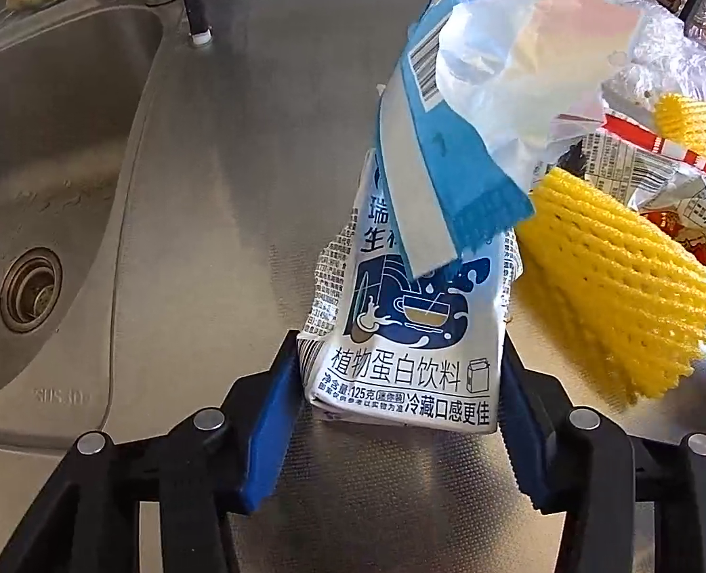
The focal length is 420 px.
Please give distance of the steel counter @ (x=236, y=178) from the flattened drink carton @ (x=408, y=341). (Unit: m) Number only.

0.106

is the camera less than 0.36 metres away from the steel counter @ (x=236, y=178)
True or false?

True.

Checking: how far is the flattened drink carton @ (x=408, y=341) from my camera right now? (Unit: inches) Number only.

4.1

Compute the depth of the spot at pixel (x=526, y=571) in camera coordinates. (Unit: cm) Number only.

10.3

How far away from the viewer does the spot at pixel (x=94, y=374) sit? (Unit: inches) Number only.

5.3

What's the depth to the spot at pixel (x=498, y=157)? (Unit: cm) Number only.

9.1

